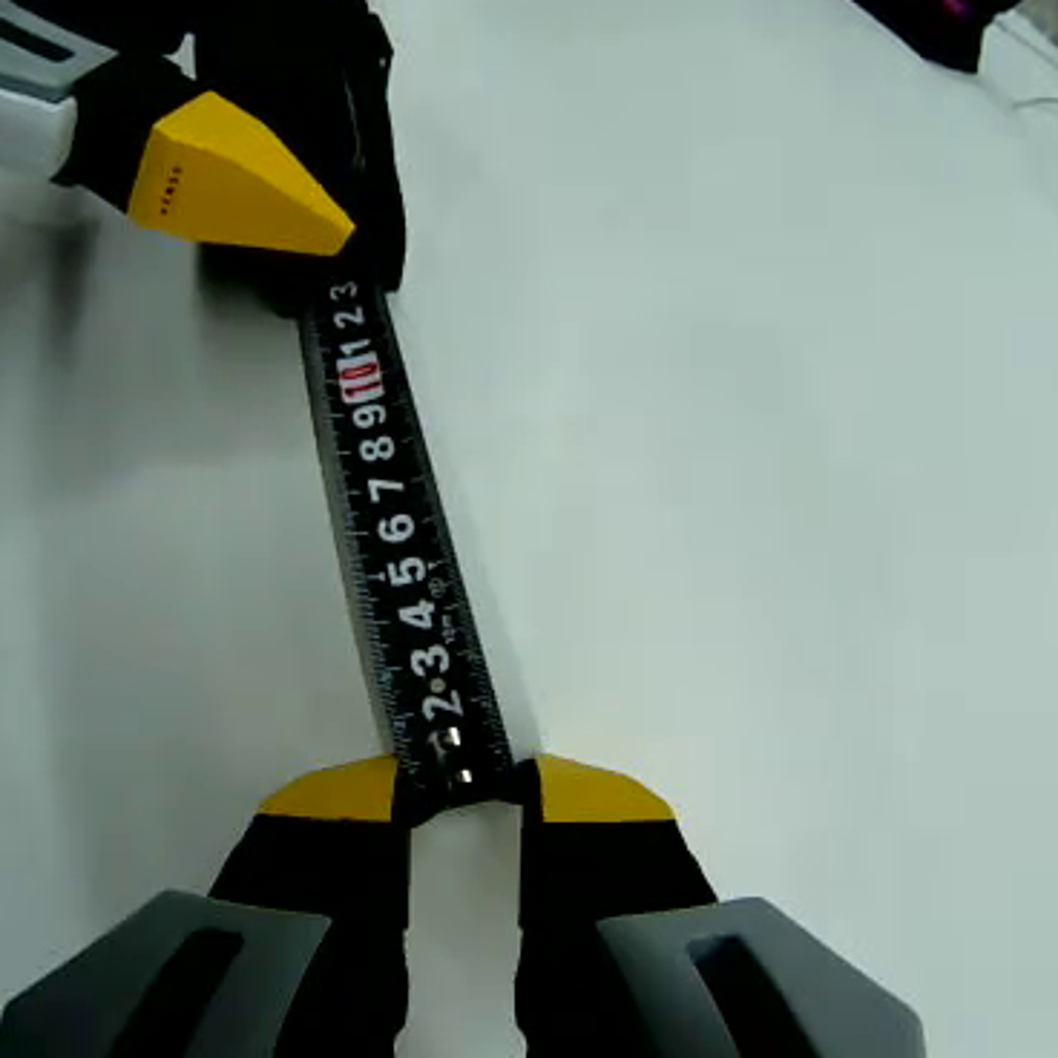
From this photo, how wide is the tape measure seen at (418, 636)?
A gripper closing on the tape measure seen at (418, 636) needs an opening of about 0.9 inches.
